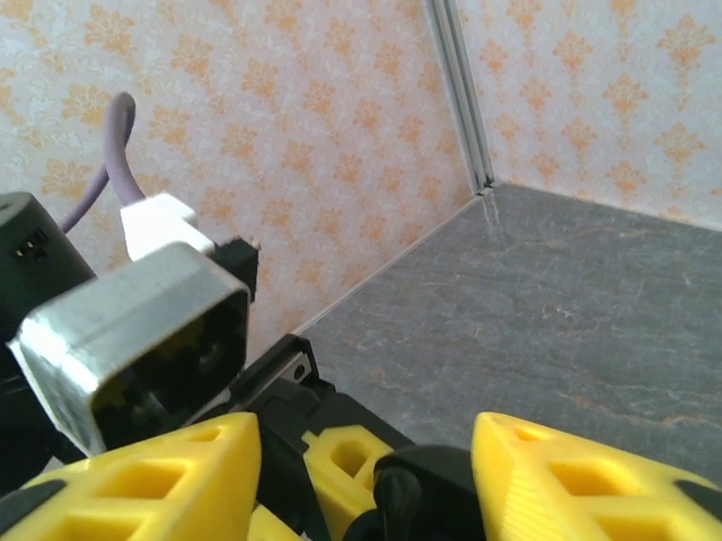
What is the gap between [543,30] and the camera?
625 mm

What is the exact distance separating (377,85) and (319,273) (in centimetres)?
33.4

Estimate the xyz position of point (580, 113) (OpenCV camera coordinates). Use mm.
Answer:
(319, -229, 651)

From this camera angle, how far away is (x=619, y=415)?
421mm

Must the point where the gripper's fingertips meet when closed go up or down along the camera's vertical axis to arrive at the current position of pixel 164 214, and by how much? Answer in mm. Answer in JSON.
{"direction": "up", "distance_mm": 51}

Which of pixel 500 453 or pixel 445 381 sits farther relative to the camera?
pixel 445 381

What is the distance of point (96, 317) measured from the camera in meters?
0.09

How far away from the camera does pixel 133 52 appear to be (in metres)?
0.54

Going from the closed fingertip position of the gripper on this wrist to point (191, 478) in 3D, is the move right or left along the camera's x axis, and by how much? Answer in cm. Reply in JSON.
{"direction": "left", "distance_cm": 2.6}

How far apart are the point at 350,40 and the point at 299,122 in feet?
0.49

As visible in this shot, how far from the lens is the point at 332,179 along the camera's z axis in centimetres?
74.1

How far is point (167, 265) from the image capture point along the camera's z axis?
0.10 metres

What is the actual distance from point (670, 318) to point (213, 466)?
21.61 inches

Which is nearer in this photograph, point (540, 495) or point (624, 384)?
point (540, 495)

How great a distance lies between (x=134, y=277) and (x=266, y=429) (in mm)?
67

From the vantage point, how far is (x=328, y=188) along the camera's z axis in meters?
0.74

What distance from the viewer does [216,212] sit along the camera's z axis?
25.86 inches

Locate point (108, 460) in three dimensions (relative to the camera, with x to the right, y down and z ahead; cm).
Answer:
(-4.1, 3.1, 7.0)

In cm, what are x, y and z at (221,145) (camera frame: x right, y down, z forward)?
(-20.6, -17.3, 63.0)

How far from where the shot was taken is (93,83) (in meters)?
0.53

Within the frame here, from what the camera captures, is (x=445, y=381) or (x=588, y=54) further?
(x=588, y=54)

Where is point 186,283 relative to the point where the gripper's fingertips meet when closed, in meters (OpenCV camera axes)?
(-0.041, -0.031, 0.006)

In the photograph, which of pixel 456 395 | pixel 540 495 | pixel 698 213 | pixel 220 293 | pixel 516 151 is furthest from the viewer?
pixel 516 151

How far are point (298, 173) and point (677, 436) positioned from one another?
0.58m

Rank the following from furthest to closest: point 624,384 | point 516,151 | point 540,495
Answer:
point 516,151 → point 624,384 → point 540,495

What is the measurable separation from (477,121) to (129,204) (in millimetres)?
790

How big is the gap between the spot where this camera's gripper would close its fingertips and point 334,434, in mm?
51
